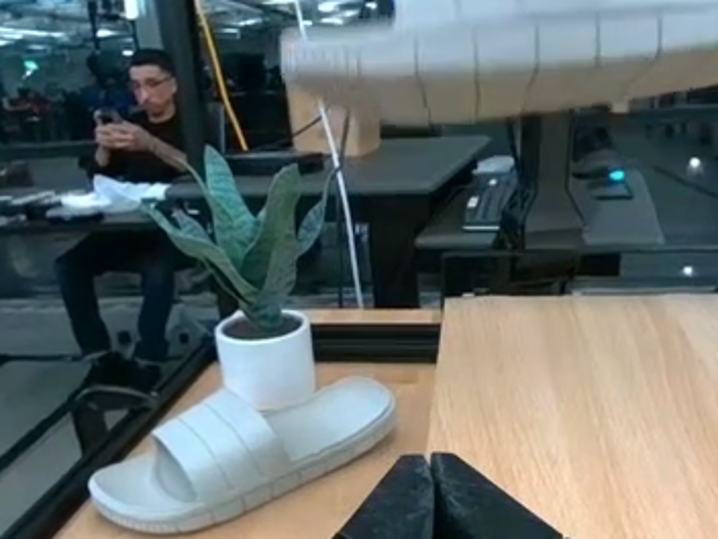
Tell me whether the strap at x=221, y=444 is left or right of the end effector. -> Left.
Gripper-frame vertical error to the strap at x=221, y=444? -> 0.169 m down.
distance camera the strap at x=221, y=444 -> 0.499 m.
